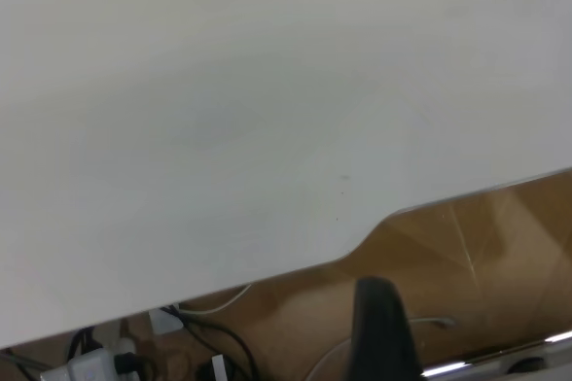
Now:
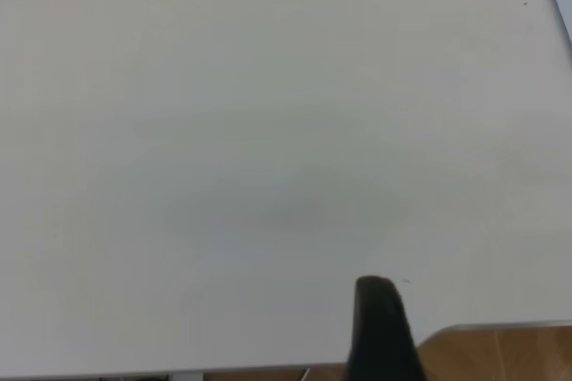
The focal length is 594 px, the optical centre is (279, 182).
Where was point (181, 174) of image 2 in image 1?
[91, 109]
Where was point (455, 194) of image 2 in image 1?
[382, 76]
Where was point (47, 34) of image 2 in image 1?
out of view
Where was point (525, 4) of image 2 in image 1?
out of view
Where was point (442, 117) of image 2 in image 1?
out of view
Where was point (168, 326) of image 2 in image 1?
[117, 271]
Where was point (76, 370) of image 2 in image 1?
[33, 335]
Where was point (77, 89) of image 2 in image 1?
out of view
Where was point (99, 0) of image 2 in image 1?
out of view
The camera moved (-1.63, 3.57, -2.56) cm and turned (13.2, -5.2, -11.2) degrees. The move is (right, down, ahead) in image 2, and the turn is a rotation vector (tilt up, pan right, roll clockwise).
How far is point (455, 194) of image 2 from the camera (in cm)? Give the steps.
In image 1: (382, 76)
Lens distortion: small
Corrected for the turn = (382, 76) rotated by (-13.2, 5.2, 11.2) degrees = (443, 240)
Disparity in y = 240 - 194 = 46 px
Pixels from centre = 240 - 182 = 58 px
Depth = (focal length * move down - pixels from centre * move ahead) / disparity = (594 * 3.57 - 58 * (-2.56)) / 46 = (2120.58 - (-148.48)) / 46 = 2269.06 / 46 = 49.3 cm
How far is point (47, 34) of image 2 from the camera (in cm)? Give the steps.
In image 1: out of view, so can't triangulate
Estimated depth: about 57.2 cm
